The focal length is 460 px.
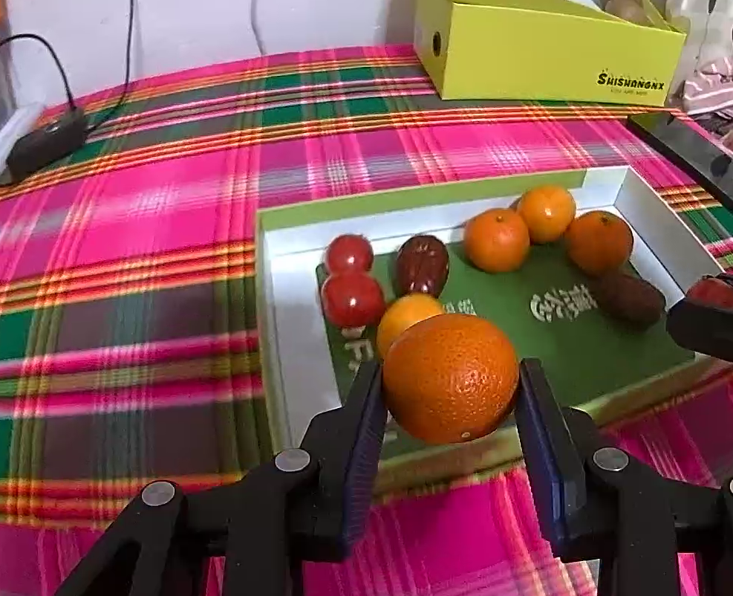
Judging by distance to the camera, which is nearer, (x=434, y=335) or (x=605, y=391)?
(x=434, y=335)

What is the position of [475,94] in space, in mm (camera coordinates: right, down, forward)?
(100, -194, 395)

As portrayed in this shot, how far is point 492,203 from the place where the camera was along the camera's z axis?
0.867 feet

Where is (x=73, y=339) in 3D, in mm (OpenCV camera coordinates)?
(-176, 28, 231)

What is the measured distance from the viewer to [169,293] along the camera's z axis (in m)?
0.252

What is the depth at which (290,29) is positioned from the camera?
51.2 centimetres

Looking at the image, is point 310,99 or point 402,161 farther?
point 310,99

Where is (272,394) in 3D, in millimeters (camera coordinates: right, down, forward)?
(-38, 39, 178)

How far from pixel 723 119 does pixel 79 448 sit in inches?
33.22

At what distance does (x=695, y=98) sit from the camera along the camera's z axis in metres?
0.528

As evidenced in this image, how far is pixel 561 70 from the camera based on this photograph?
375 mm

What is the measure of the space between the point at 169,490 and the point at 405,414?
5.9 centimetres

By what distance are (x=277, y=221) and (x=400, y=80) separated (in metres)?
0.264

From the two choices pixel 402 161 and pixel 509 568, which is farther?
pixel 402 161

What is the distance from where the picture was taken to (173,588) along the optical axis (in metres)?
0.057

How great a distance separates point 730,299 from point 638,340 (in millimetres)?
88

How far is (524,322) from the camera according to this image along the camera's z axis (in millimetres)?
229

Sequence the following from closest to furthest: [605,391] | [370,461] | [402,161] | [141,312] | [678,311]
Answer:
[370,461] → [678,311] → [605,391] → [141,312] → [402,161]

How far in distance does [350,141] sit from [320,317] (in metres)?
0.174

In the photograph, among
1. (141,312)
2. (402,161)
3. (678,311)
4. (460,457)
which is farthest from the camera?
(402,161)

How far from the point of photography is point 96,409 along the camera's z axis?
0.669ft

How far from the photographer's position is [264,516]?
2.73 inches

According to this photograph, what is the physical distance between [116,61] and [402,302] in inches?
21.71
